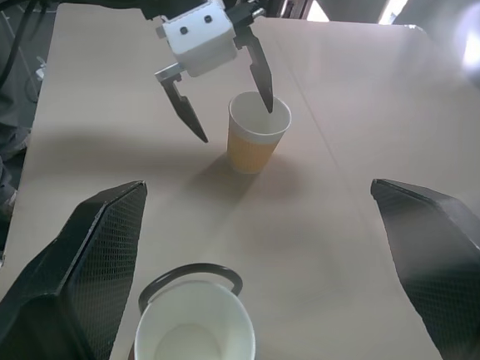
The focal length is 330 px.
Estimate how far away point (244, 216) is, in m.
0.372
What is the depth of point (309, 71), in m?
0.576
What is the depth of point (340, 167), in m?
0.443
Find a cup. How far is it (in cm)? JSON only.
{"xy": [244, 155], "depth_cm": 38.5}
